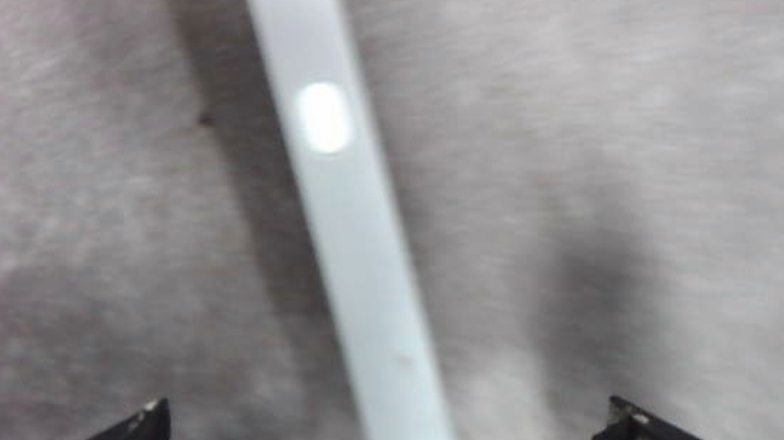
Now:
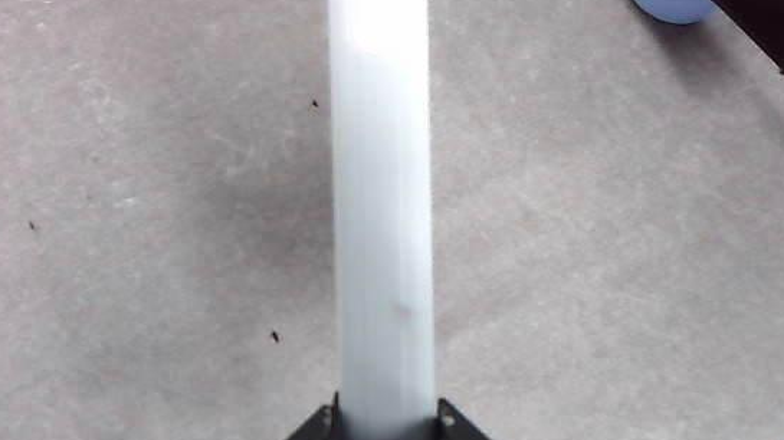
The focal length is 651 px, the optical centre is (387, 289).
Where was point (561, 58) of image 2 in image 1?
[716, 69]
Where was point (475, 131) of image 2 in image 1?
[532, 211]
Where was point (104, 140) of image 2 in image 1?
out of view
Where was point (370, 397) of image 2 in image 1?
moved
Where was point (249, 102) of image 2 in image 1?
[63, 108]
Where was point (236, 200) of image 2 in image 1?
[12, 330]
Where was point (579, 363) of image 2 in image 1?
out of view
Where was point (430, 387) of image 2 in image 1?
moved
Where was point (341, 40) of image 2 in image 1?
moved
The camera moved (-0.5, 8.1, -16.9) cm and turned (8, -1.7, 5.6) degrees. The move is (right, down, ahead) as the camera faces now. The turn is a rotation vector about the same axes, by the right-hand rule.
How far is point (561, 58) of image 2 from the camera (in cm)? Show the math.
Match in image 1: (716, 69)
Lens distortion: small
Without the rotation = (716, 69) rotated by (-8, 1.7, -5.6) degrees = (709, 133)
Shift in x = 709 - 561 = 148 px
Pixels from centre = 709 - 387 = 322 px
Depth = (focal length * move right - pixels from centre * move ahead) / shift = (651 * (-0.5) - 322 * (-16.9)) / 148 = (-325.5 - (-5441.8)) / 148 = 5116.3 / 148 = 34.6 cm
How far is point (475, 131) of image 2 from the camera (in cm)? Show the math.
Match in image 1: (532, 211)
Lens distortion: small
Without the rotation = (532, 211) rotated by (-8, 1.7, -5.6) degrees = (547, 287)
Shift in y = 287 - 131 = 156 px
Pixels from centre = 287 - 289 = -2 px
Depth = (focal length * move down - pixels from centre * move ahead) / shift = (651 * 8.1 - (-2) * (-16.9)) / 156 = (5273.1 - 33.8) / 156 = 5239.3 / 156 = 33.6 cm
